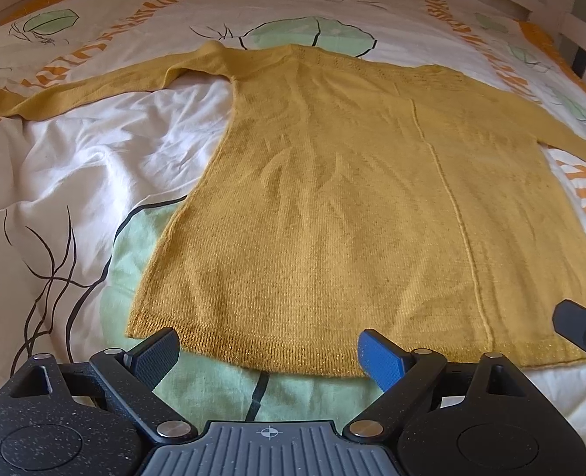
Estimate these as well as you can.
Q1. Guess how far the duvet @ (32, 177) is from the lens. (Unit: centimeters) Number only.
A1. 23.3

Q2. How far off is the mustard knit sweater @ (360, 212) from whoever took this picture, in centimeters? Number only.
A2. 22.4

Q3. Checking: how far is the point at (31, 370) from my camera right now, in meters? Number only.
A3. 0.066

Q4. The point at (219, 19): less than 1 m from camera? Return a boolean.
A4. true

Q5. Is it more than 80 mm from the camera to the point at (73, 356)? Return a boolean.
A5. true

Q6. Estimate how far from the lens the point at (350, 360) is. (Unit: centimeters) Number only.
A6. 15.9

